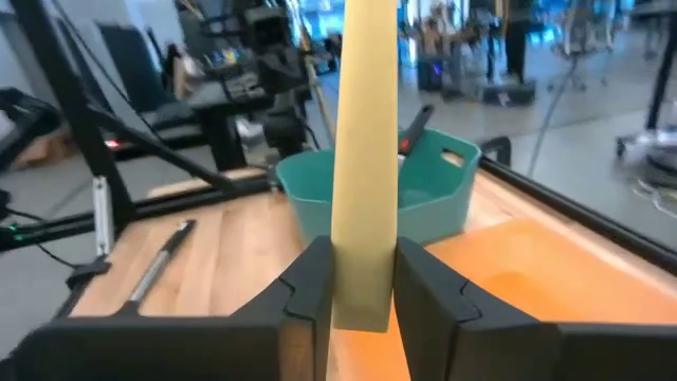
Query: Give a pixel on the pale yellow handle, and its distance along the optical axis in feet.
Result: (364, 159), 0.3 ft
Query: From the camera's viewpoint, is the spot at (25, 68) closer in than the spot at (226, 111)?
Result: nope
